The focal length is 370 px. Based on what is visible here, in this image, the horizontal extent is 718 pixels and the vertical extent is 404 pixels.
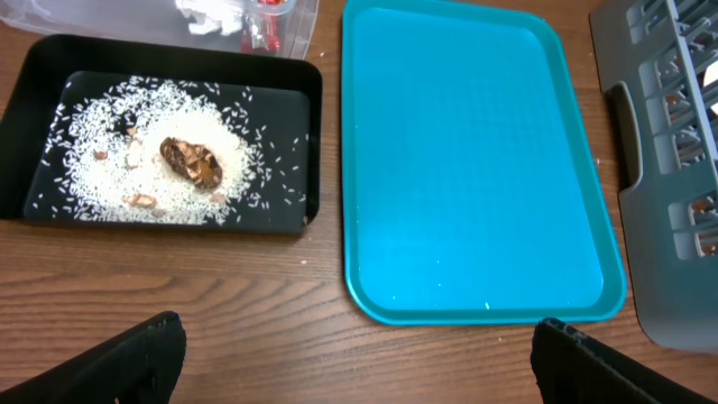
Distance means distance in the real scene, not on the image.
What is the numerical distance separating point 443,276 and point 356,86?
23.6cm

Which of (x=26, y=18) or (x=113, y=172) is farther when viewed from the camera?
(x=26, y=18)

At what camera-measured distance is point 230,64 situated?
0.376 meters

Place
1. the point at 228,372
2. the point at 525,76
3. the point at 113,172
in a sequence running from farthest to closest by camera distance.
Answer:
1. the point at 525,76
2. the point at 113,172
3. the point at 228,372

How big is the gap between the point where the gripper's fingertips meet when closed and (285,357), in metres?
0.252

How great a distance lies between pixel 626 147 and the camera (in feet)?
1.510

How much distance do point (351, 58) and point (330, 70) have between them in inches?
1.19

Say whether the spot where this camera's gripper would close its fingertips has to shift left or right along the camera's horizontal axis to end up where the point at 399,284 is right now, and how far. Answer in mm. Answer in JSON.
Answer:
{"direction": "right", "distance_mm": 40}

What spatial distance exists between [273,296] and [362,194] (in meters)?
0.134

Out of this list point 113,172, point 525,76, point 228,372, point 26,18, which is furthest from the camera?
point 525,76

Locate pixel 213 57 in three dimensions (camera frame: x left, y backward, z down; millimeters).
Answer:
(148, -367, -147)

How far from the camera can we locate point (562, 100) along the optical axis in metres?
0.477

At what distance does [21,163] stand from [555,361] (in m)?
0.424

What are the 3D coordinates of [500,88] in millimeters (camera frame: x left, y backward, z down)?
(-182, -470, -148)

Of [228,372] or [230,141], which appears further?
[230,141]

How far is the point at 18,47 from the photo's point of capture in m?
0.370

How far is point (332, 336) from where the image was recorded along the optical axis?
330 mm

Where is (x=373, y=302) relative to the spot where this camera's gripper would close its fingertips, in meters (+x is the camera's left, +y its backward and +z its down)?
(-0.013, -0.247, 0.060)

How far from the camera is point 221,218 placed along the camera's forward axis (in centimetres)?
34.5

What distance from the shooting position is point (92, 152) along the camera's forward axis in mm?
343

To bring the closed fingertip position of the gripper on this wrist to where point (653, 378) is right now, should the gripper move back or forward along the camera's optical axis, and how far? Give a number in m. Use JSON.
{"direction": "back", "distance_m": 0.032}

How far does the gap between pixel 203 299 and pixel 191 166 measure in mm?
120

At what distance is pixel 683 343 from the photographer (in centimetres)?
36.2

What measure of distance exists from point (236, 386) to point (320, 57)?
1.174ft

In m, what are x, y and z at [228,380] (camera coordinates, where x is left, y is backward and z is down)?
(0.110, -0.302, 0.149)

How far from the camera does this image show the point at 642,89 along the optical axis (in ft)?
1.464
